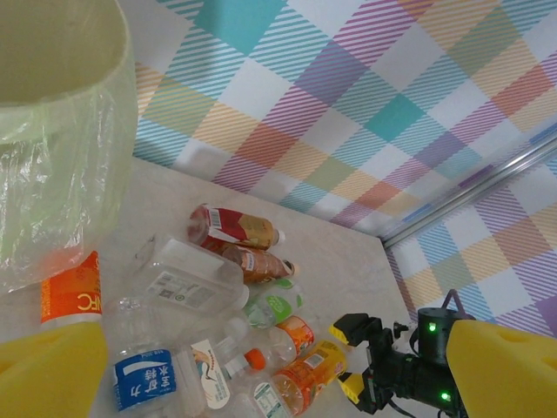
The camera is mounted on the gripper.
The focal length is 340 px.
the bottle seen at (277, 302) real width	5.6 cm
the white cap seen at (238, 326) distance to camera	48.2 cm
